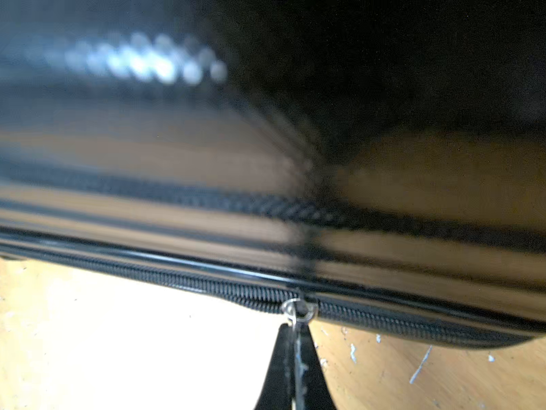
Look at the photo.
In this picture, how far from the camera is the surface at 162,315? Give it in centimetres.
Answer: As far as I can tell, the surface at 162,315 is 19.4 cm from the camera.
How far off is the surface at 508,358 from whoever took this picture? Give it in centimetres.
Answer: From the lens, the surface at 508,358 is about 15.9 cm away.
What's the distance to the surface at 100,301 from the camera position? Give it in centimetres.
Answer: The surface at 100,301 has a depth from the camera of 20.4 cm.
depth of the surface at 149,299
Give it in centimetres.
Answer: The surface at 149,299 has a depth from the camera of 20.0 cm.
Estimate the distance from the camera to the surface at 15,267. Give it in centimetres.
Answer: The range from the camera to the surface at 15,267 is 22.4 cm.
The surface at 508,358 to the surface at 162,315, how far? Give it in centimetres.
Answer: Between the surface at 508,358 and the surface at 162,315, the distance is 26.5 cm.
